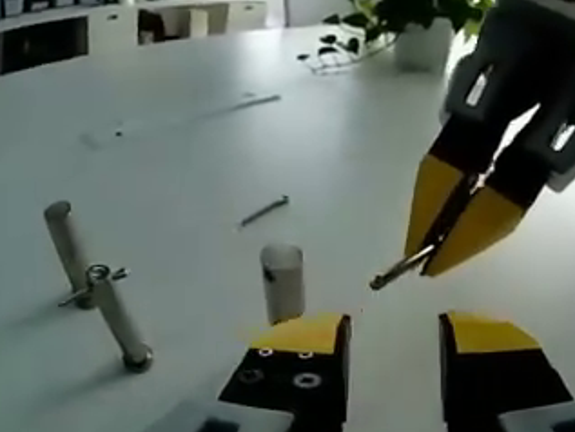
### How long would a straight line from the surface at [169, 124] to the surface at [361, 244] be?
about 310 mm

### Please tell me the depth of the surface at [380, 93] as seen from the camera.
about 610 mm

### How far does the camera sit from the surface at [247, 146]?
about 420 mm

### Give me the depth of the surface at [374, 238].
about 285 mm

### Find the depth of the surface at [260, 104].
about 538 mm

